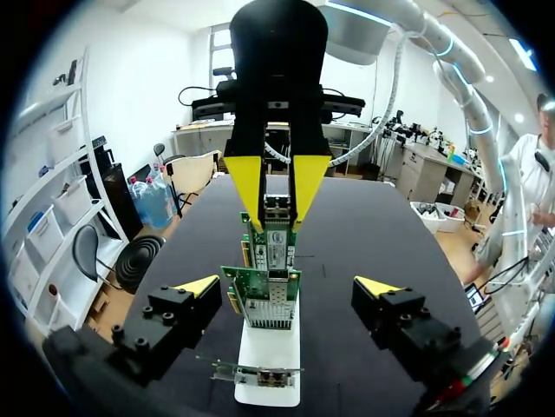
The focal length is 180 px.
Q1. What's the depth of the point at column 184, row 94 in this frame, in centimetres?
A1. roughly 219.4 centimetres

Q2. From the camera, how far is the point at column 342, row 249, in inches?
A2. roughly 14.1 inches

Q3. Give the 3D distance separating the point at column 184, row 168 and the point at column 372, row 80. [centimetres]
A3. roughly 292.8 centimetres

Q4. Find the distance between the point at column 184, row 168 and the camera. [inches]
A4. roughly 46.3 inches

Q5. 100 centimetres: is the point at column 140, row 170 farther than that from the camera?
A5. yes

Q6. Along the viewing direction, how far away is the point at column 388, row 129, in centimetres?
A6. roughly 188.6 centimetres

